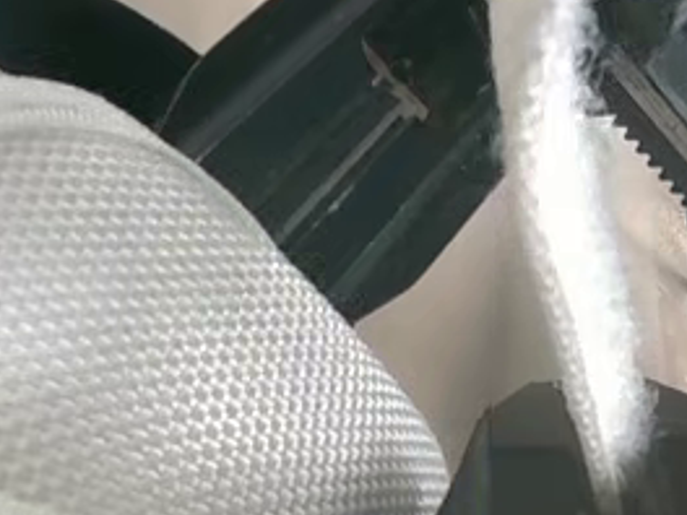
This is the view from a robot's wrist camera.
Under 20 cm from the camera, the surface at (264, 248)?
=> Yes.
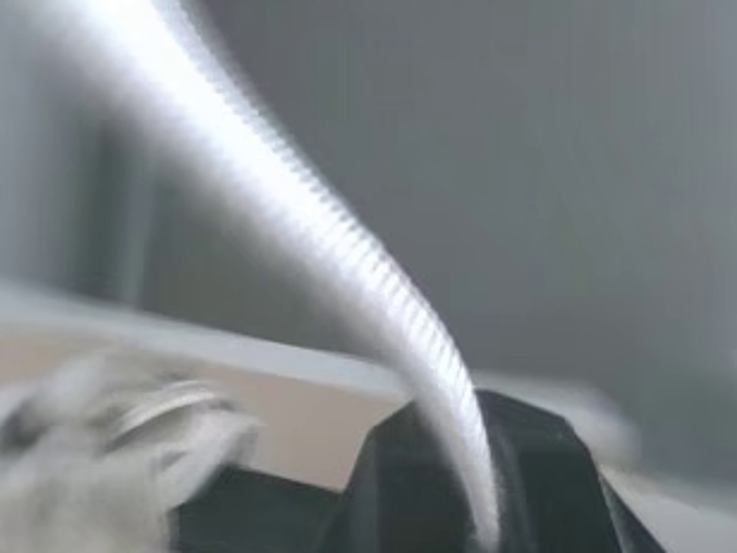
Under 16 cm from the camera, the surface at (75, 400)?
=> No.
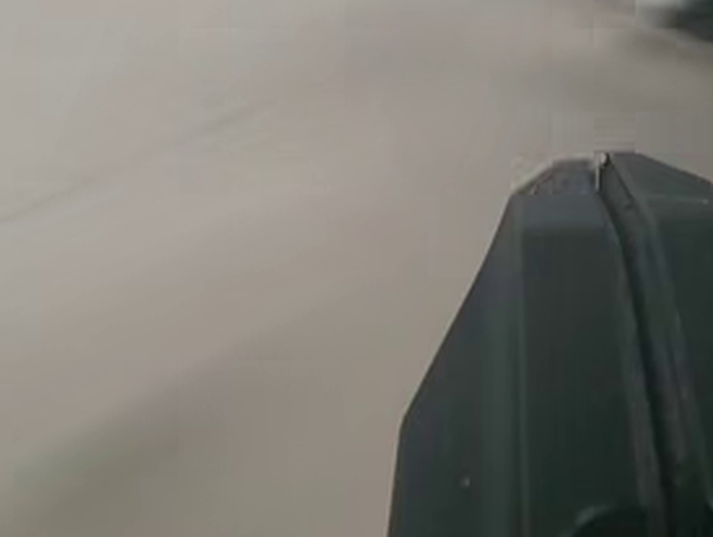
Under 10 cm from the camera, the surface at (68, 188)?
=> No.
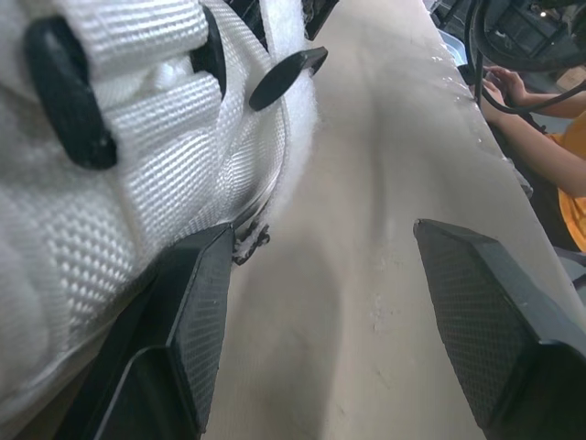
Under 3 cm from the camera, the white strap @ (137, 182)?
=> No.
